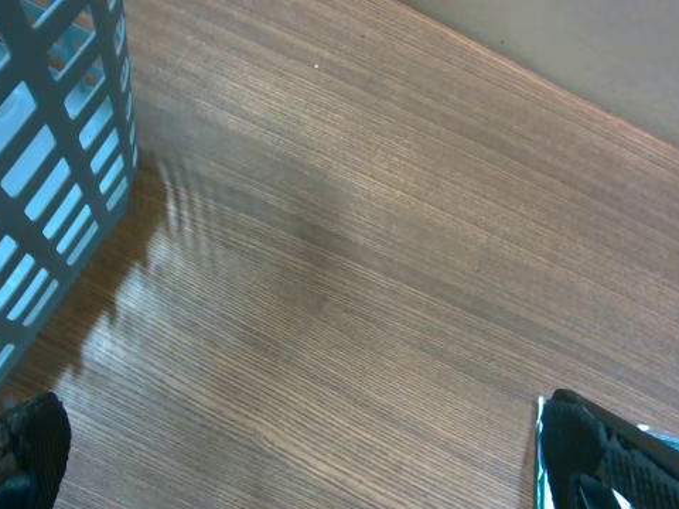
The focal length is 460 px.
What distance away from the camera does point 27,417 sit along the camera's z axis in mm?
77

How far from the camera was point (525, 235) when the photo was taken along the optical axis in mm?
363

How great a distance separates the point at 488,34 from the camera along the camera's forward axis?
41.9cm

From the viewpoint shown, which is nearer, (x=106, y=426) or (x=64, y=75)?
(x=64, y=75)

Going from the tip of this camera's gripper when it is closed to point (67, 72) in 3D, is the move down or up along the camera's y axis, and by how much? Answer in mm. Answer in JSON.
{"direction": "up", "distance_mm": 98}

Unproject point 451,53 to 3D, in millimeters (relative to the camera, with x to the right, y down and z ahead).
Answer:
(99, -179, 413)

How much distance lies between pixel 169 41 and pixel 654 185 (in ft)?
1.387

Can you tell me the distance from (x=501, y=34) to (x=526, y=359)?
0.282 metres

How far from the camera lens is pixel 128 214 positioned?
0.991 ft

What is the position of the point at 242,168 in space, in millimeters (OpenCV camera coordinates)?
(-71, -62, 331)

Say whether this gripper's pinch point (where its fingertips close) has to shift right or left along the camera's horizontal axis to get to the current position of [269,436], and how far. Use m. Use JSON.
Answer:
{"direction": "left", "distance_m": 0.035}

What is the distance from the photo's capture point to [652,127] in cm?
42.8

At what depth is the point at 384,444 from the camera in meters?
0.286

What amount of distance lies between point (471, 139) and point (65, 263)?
311 mm

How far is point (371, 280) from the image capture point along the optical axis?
0.322 metres

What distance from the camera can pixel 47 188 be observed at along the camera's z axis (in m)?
0.176

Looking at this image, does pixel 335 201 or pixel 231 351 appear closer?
pixel 231 351

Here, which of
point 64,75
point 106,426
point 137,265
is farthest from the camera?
point 137,265

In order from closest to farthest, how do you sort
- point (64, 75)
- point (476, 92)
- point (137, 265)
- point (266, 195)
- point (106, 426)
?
1. point (64, 75)
2. point (106, 426)
3. point (137, 265)
4. point (266, 195)
5. point (476, 92)

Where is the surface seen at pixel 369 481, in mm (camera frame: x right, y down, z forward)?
(18, 137, 277)

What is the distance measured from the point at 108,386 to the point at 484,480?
0.238 metres

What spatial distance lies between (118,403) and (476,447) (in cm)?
22.3

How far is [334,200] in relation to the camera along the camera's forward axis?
0.338 m

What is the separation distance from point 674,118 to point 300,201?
0.336m

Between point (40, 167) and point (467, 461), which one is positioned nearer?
point (40, 167)

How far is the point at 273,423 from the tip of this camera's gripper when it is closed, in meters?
0.197

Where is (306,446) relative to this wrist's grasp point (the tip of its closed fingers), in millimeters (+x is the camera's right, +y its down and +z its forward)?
(-13, 82, 181)
